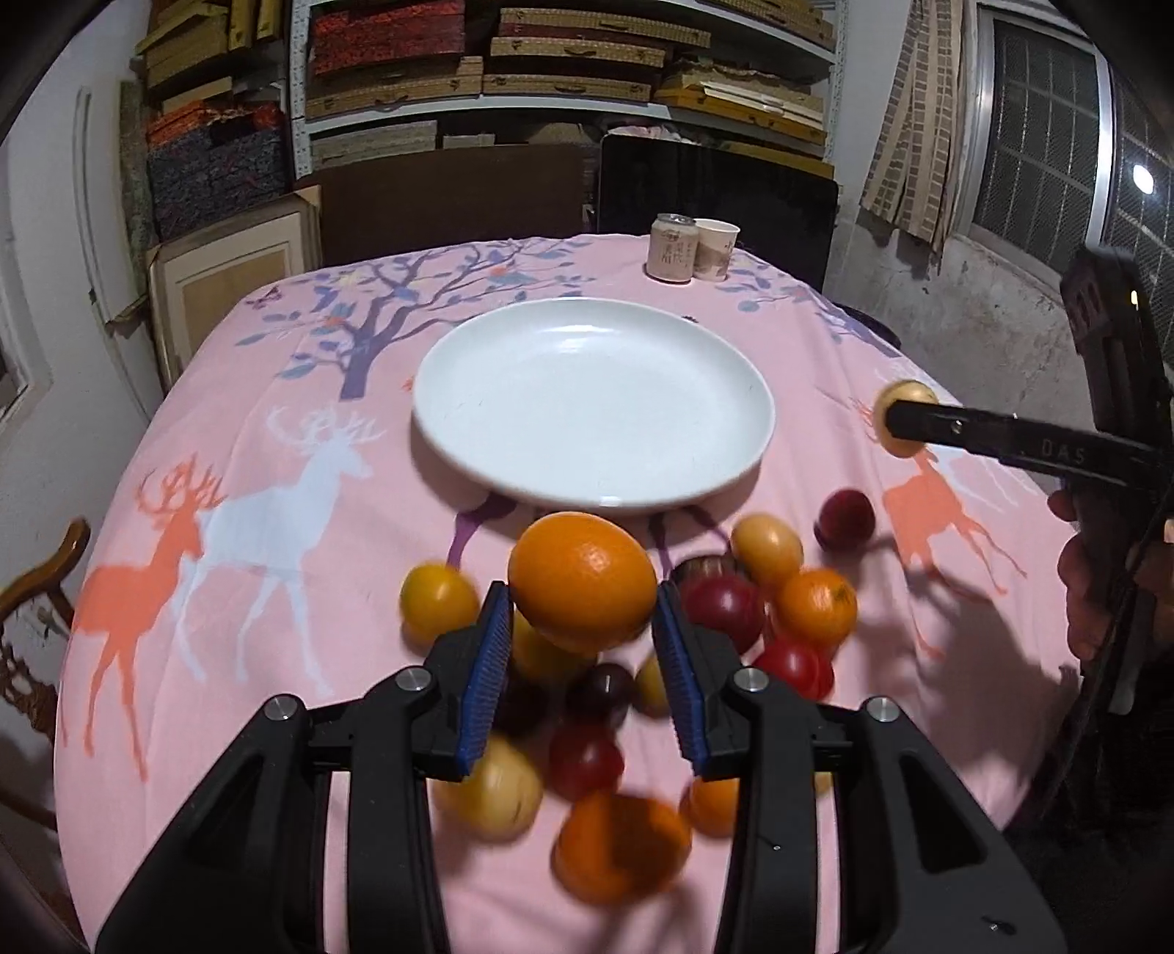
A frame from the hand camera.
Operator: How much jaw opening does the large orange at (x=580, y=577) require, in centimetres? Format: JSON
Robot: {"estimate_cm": 4.1}
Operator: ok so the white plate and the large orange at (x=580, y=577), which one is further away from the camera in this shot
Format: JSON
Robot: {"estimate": "white plate"}
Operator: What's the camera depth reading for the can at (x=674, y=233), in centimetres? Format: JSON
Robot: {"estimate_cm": 51.7}
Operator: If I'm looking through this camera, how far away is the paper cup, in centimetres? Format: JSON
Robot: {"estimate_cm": 53.7}
